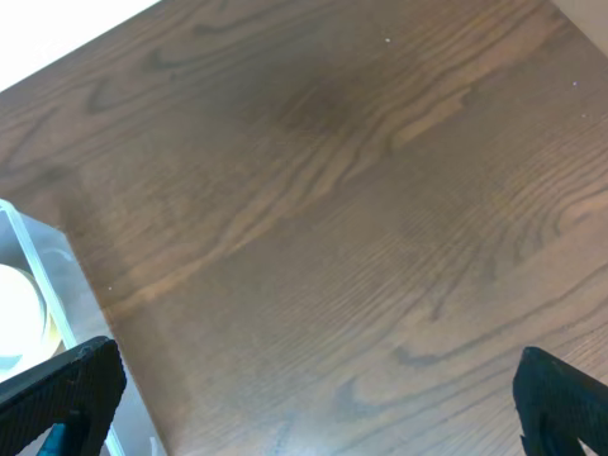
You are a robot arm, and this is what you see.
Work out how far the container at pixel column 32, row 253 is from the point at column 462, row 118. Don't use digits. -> forty-seven centimetres
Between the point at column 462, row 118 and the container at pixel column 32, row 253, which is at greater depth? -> the point at column 462, row 118
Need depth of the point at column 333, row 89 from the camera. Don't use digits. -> fifty centimetres
